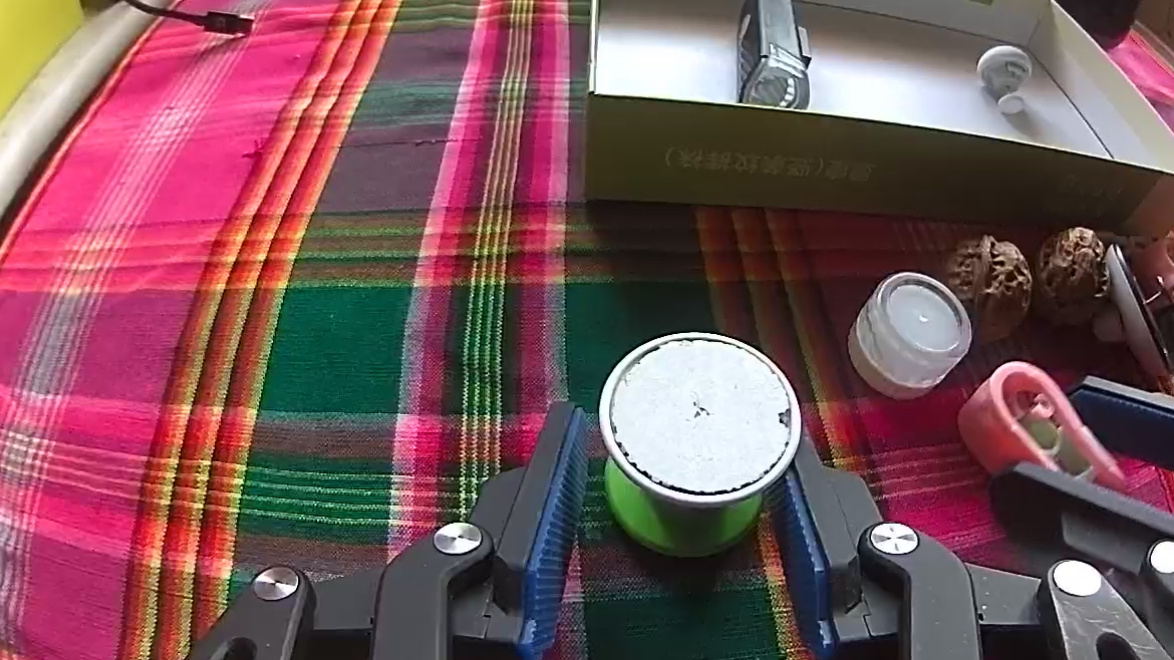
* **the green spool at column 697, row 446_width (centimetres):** 3
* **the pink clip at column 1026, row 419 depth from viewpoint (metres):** 0.13
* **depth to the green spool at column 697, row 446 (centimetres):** 10
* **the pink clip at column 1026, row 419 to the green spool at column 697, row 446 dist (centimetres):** 9
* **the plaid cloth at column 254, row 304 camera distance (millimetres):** 135
